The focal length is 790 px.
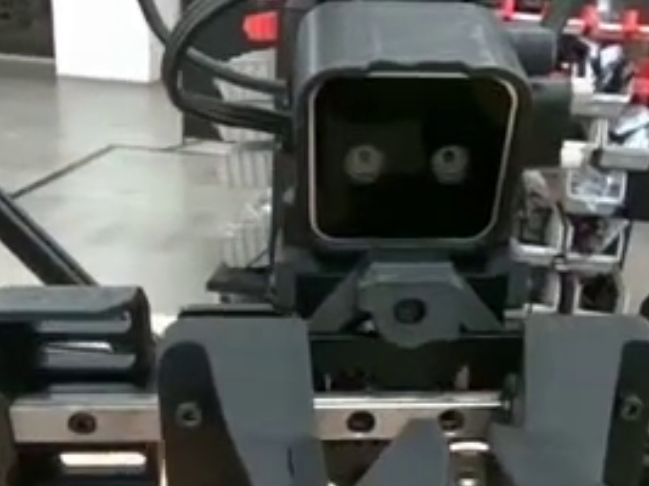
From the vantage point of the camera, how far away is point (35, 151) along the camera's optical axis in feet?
14.109

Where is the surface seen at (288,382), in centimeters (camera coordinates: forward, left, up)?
(15.9, 0.7, -2.9)

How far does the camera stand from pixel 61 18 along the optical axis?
17.535 feet

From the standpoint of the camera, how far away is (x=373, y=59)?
0.532ft

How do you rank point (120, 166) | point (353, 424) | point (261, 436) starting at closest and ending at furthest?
point (261, 436) < point (353, 424) < point (120, 166)

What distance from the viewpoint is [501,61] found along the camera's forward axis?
165 mm

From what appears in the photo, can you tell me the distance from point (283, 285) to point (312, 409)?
0.125 ft

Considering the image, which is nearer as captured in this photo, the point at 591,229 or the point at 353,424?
the point at 353,424

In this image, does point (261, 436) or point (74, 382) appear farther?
point (74, 382)

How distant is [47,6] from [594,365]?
5.768 meters

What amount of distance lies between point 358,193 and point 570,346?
0.058 metres

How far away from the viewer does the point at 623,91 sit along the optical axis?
6.455ft

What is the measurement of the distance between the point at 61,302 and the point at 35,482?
0.045m

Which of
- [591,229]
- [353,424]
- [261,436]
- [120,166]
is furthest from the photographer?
[120,166]

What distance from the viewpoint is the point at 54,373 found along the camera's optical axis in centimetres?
18.0

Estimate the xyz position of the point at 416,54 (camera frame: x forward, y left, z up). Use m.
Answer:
(0.164, -0.019, 0.038)

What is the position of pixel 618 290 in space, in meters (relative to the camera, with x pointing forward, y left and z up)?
(2.174, -0.837, -0.135)

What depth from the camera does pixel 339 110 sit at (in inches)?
6.62

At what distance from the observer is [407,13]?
0.592ft

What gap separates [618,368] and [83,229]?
10.719ft

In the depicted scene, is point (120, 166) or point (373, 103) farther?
point (120, 166)

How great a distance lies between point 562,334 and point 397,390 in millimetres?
40

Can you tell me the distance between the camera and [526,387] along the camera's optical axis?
15.7 cm
